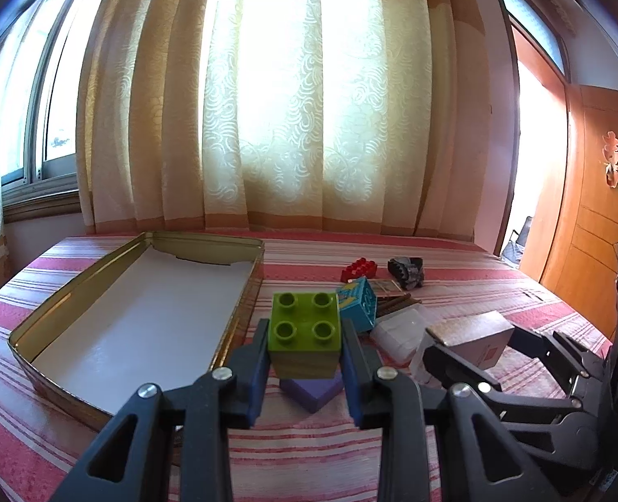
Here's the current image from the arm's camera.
Question: is the spot at <443, 245> closer than 56 in to the camera
A) Yes
B) No
Answer: A

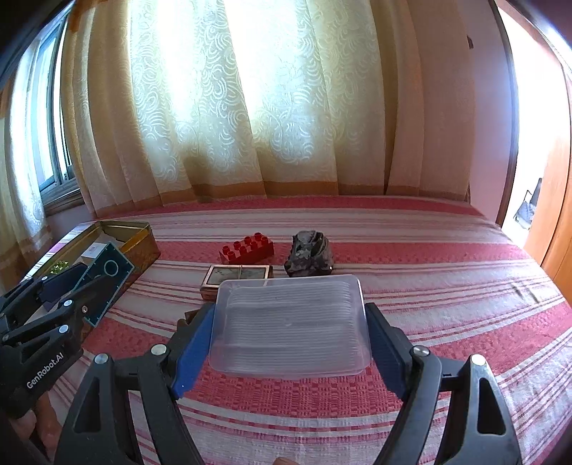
Question: is the spot at <349, 129> closer than 30 in to the camera
A) No
B) Yes
Answer: B

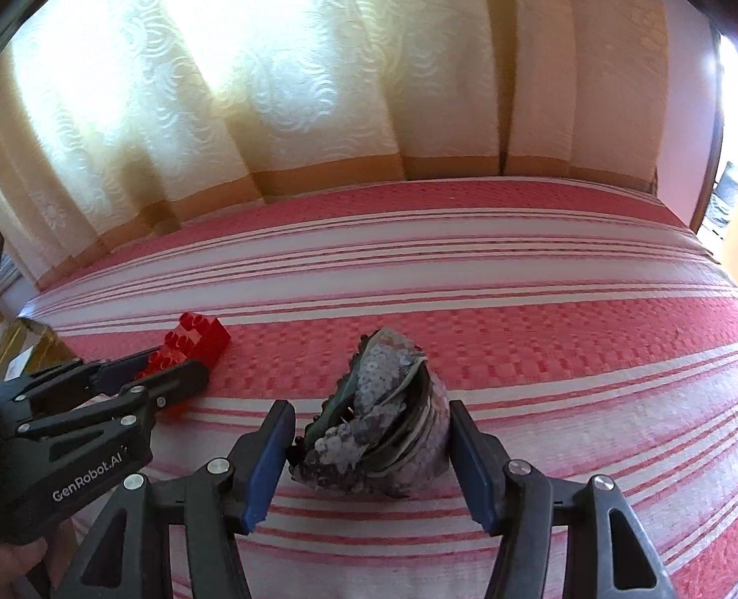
Question: is the spot at <411, 328> closer than 4 in to the camera
A) No
B) Yes
Answer: A

